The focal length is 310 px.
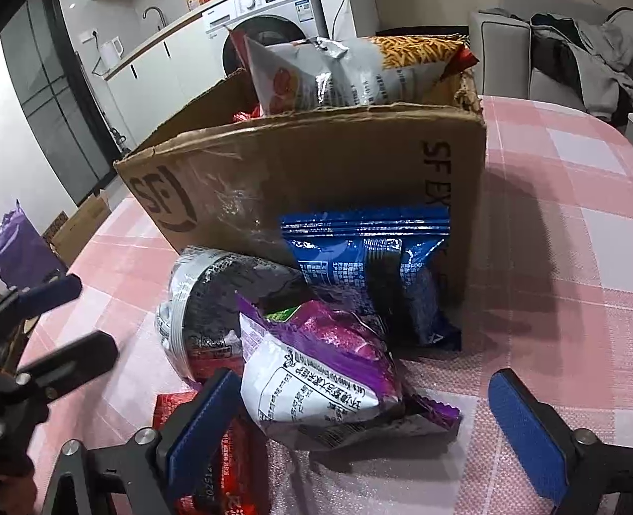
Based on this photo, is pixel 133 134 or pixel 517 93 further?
pixel 133 134

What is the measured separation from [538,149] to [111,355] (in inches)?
18.78

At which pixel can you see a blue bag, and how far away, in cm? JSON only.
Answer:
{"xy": [374, 266], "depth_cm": 12.4}

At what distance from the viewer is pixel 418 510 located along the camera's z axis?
0.100 metres

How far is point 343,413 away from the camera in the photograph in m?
0.092

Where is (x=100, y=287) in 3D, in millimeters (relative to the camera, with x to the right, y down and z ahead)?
(-264, 28, 307)

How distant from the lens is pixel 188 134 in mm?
147

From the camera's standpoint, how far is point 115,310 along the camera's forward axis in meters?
0.267

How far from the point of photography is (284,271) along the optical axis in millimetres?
194

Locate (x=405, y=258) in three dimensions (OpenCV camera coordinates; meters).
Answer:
(0.035, 0.000, 0.117)

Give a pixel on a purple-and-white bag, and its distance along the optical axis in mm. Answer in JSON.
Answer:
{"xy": [318, 391], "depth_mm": 96}

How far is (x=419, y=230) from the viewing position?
116 millimetres

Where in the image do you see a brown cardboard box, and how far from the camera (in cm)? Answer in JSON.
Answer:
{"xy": [324, 165], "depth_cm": 12.7}

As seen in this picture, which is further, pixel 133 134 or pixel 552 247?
pixel 133 134

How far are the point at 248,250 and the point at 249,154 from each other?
8.0cm

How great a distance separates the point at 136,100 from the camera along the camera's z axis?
2237 mm

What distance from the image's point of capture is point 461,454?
11.3cm

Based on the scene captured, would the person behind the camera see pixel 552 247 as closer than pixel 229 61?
Yes

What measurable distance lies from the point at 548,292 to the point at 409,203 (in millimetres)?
120

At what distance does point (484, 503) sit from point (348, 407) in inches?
3.54

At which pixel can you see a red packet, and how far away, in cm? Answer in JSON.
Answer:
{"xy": [228, 487], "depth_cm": 11.5}
